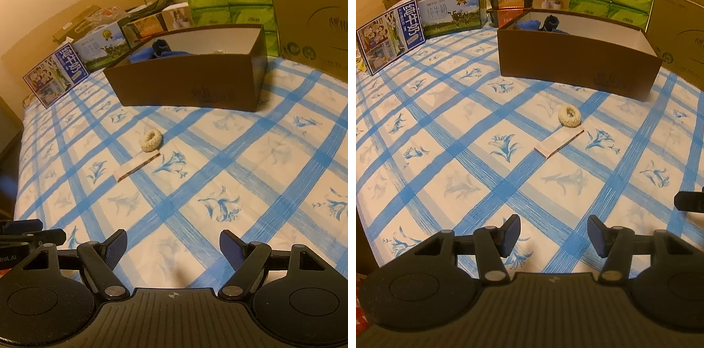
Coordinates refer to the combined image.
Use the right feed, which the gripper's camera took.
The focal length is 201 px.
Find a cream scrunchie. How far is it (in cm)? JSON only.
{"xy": [569, 116], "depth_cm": 35.1}
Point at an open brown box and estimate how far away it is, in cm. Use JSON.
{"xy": [576, 66], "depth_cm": 37.2}
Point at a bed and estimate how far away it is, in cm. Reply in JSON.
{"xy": [426, 139], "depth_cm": 30.5}
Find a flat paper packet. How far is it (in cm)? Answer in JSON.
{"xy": [558, 141], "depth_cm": 31.4}
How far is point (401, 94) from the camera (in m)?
0.379
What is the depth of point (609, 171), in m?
0.297
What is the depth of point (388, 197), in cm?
23.9
